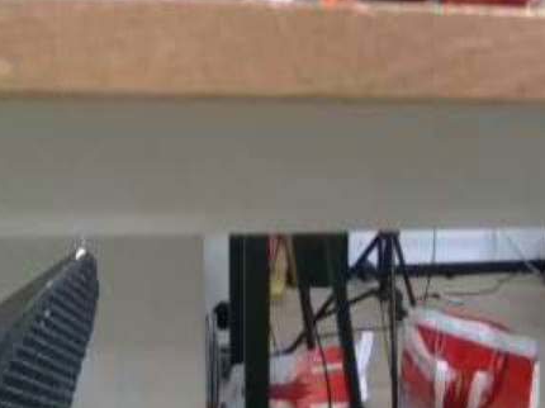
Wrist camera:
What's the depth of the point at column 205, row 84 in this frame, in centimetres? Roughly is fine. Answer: 18
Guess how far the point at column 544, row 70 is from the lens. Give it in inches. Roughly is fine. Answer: 7
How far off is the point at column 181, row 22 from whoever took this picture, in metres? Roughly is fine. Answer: 0.17
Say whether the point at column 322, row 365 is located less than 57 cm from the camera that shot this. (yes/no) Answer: No
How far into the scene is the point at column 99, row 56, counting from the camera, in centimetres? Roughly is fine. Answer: 17
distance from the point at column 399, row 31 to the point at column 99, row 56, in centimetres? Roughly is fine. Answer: 9
